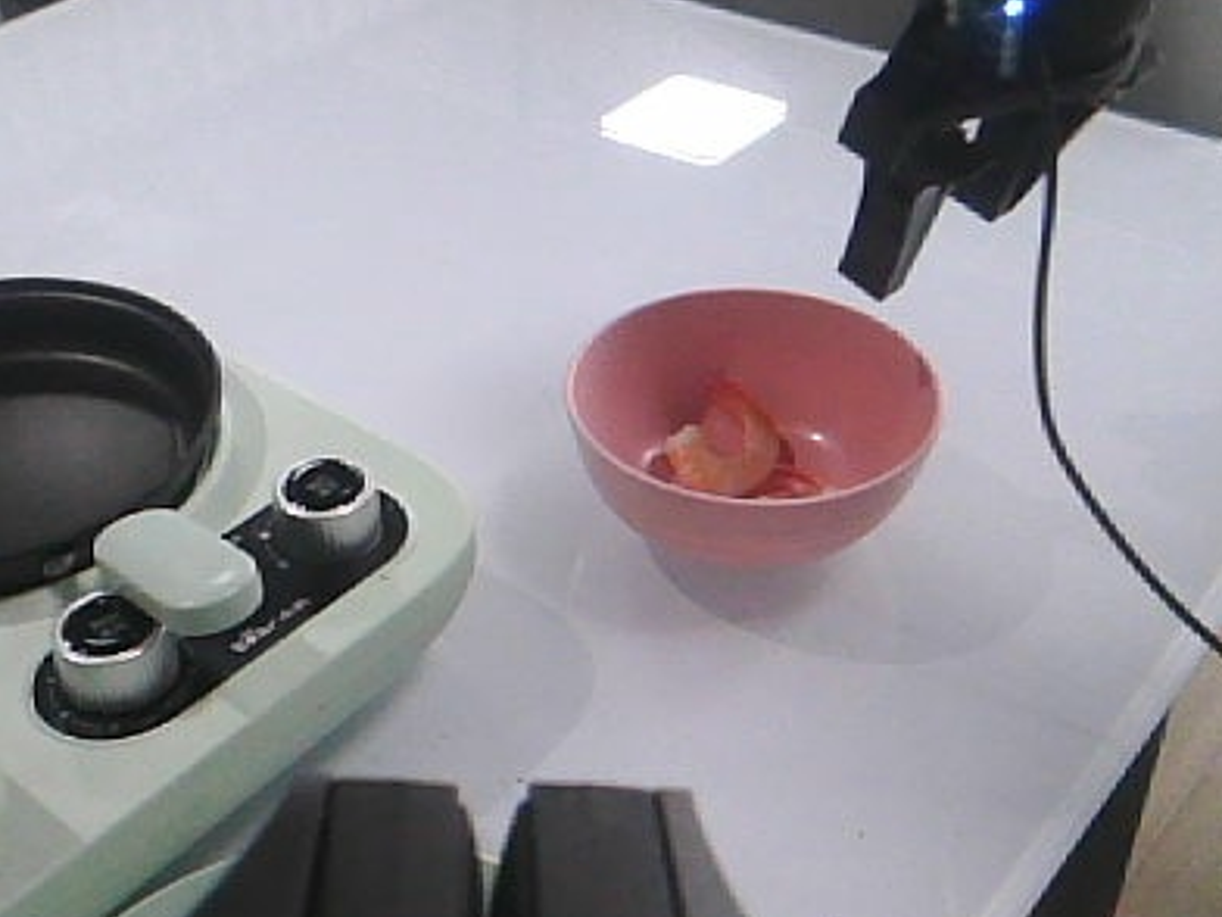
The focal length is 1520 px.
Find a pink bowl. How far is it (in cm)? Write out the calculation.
Position in the image: (849, 394)
Opposite edges: (575, 428), (936, 428)
Size in pixels = 936 - 575 = 361 px
Actual size: about 12.8 cm
Depth = focal length * actual size / size in pixels = 1520 * 12.8 / 361 = 53.9 cm
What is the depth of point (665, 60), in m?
0.91
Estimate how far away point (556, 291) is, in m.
0.72
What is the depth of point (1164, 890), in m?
1.43
